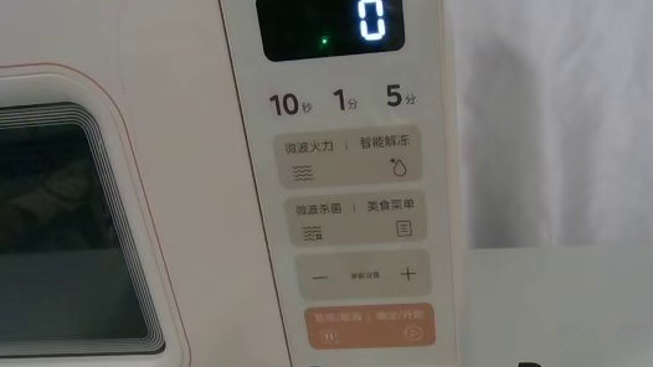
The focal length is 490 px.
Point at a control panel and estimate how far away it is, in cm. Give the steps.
Pixel: (354, 165)
Edge pixels: (260, 208), (452, 187)
Apparent size = √((452 - 260)² + (208 - 187)²) = 193 px
True size ≈ 8.0 cm
Depth = focal length · true size / apparent size = 490 · 8.0 / 193 = 20.3 cm
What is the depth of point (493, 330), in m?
0.36
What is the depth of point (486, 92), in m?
0.51
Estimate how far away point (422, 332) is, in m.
0.22
